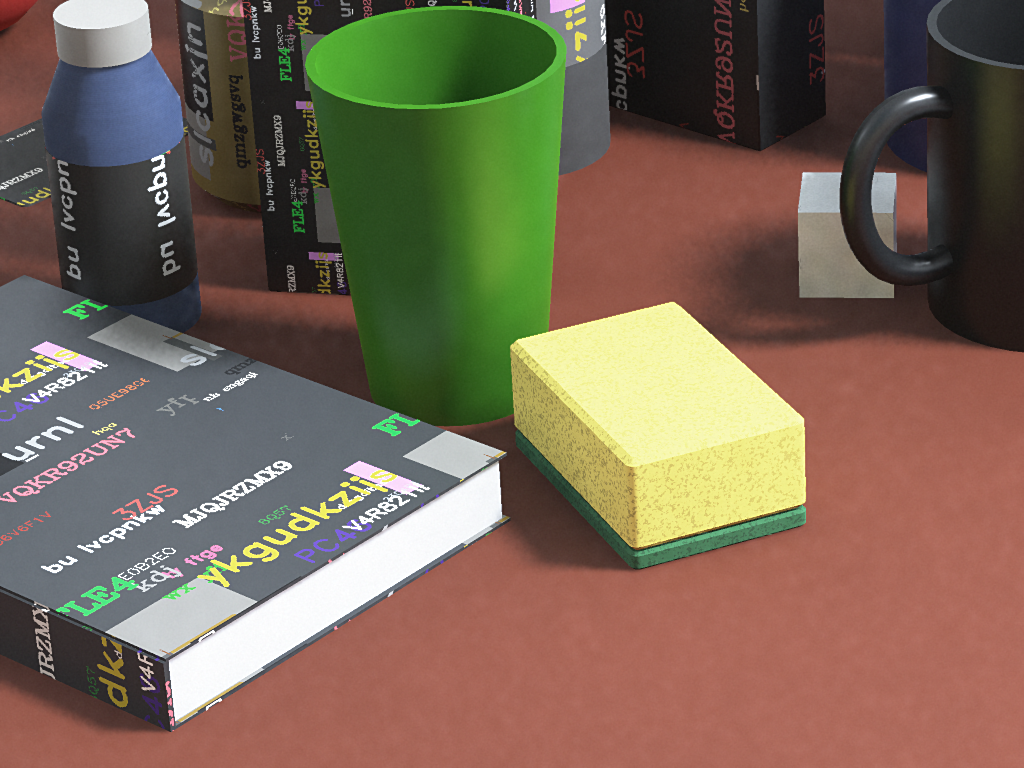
Query: camera to the block at column 829, row 242 distance pls
Use a full sentence.
Result: The scene depth at the block at column 829, row 242 is 125.6 cm.
Query: Is distance camera to the bottle at column 119, row 167 smaller than 280 cm? True or false?
Result: True.
Query: What depth would a depth sensor at the camera report for the cup at column 443, row 197? Use a full sentence.
Result: Relative to the camera, the cup at column 443, row 197 sits at a depth of 115.5 cm.
Query: The surface at column 114, row 385 — depth? Use a full sentence.
Result: The camera's distance to the surface at column 114, row 385 comes out to 118.7 cm.
Query: Compute the depth of the surface at column 228, row 422 in camera coordinates. Use a full sentence.
Result: In camera coordinates, the surface at column 228, row 422 has a depth of 116.2 cm.
Query: Give the depth of the mug at column 959, row 174 relative to the camera. Use a full sentence.
Result: In this image, the depth of the mug at column 959, row 174 is roughly 121.1 cm.
